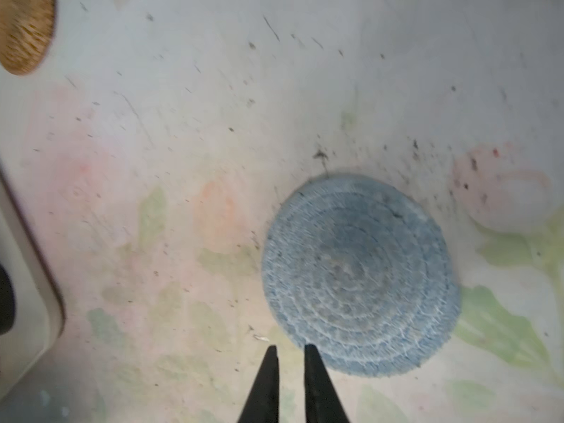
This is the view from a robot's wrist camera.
how far away is the surface at column 194, row 212 from the camera in this shot
[cm] Just the number. 17.8
Which object, the surface at column 114, row 80 or the surface at column 248, row 173, has more distance to the camera? surface at column 114, row 80
Quick check: how far is the surface at column 248, row 173 from the surface at column 298, row 110, in cm? Just the number. 4.8
Which one is less deep in the scene, the surface at column 298, row 110 or the surface at column 469, row 217? surface at column 469, row 217
